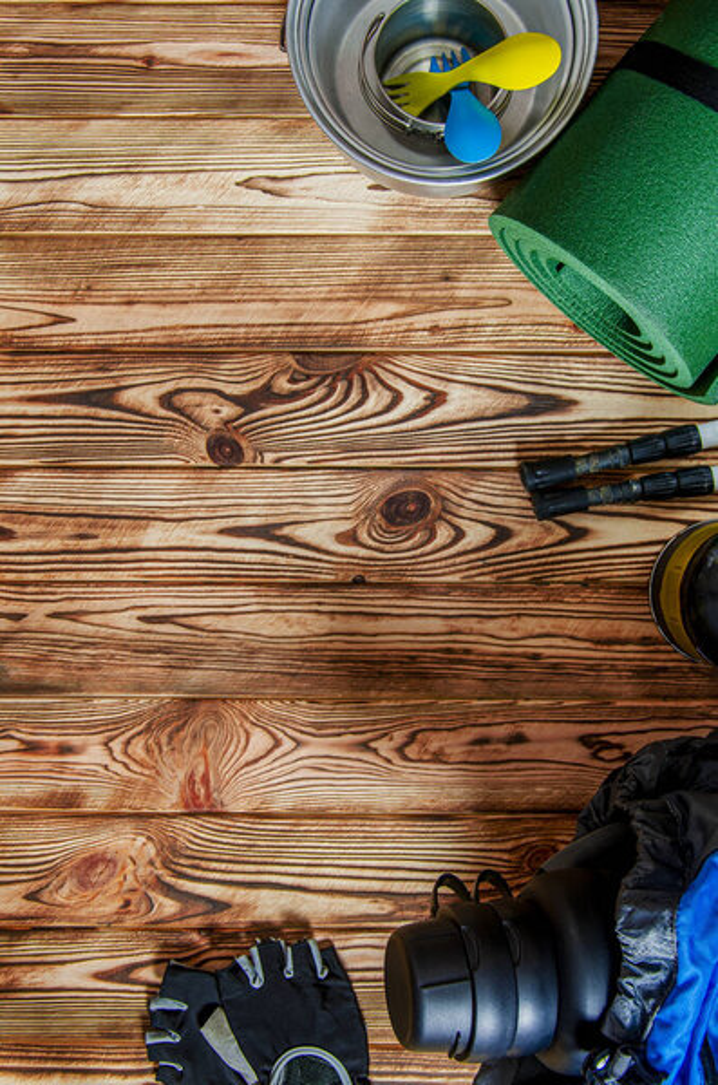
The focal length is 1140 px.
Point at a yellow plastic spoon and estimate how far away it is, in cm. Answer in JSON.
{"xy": [481, 69], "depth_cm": 80.6}
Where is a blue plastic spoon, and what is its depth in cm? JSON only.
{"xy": [469, 122], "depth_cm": 81.3}
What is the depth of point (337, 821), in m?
0.900
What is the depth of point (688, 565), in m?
0.865
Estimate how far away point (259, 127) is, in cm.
92.1
